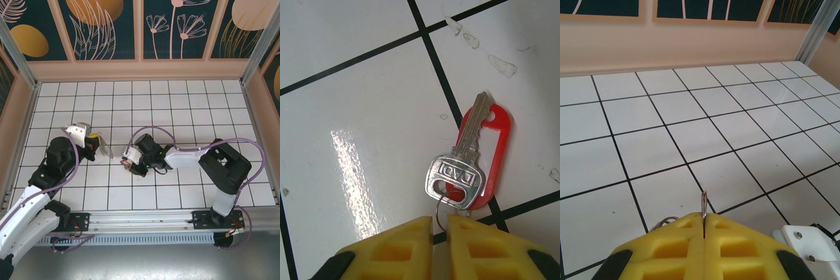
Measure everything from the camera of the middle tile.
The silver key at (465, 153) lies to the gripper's right.
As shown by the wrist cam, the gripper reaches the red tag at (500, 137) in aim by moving up.
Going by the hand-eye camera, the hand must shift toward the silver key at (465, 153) up.
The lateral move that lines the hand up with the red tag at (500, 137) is 1.1 inches right.
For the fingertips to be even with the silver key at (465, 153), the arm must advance 0.9 inches.
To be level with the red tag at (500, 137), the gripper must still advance 1.1 inches.
